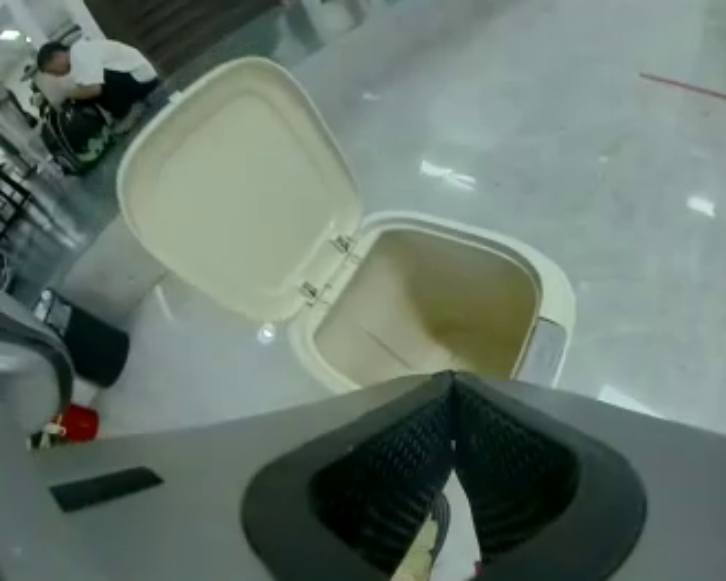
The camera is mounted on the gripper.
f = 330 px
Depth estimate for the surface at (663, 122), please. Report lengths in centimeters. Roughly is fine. 62 cm.
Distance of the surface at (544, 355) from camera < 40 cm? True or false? True.
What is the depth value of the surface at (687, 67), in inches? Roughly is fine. 25 in.
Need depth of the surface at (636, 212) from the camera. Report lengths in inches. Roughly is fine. 23 in.
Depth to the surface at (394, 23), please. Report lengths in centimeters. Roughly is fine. 119 cm.
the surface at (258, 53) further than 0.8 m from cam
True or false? True.
